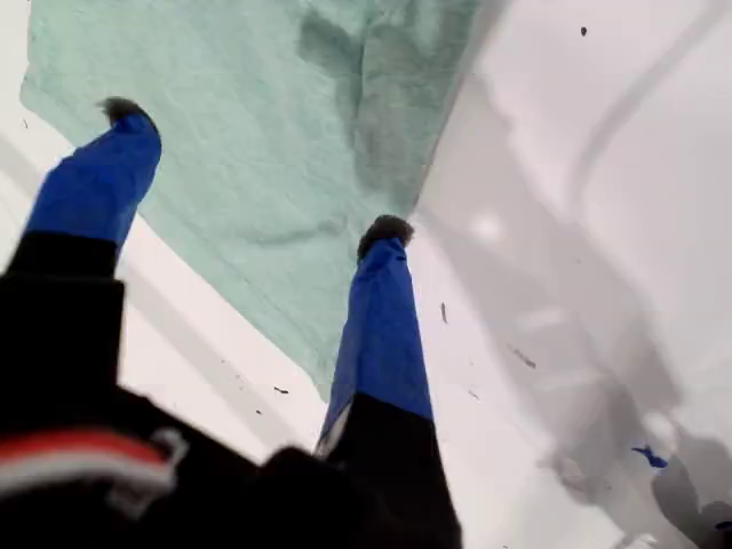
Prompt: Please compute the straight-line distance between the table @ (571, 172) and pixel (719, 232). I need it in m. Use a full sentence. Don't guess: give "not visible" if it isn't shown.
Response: Measured in 3D, the distance from the table @ (571, 172) to pixel (719, 232) is 0.06 m.

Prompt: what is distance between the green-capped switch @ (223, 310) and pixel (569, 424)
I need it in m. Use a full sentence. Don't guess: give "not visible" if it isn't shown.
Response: not visible

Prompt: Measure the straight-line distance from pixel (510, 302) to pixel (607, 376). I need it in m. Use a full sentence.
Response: The straight-line distance between pixel (510, 302) and pixel (607, 376) is 0.05 m.

